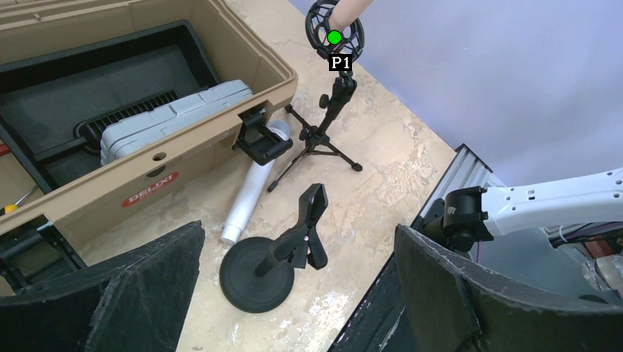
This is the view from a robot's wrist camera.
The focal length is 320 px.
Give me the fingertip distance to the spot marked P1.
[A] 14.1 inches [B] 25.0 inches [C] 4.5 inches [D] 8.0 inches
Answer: [A] 14.1 inches
